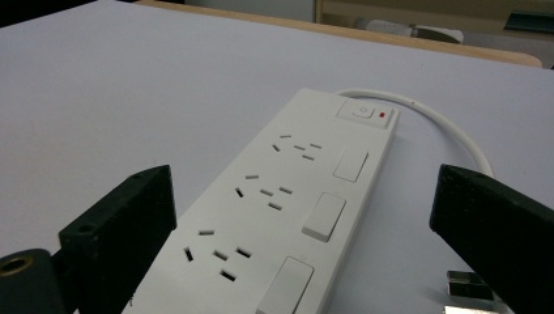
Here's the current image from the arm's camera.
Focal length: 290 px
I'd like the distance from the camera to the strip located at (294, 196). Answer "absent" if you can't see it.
160 millimeters
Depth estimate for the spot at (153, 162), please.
222 millimeters
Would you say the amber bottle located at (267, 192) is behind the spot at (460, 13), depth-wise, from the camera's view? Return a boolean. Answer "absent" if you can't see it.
absent
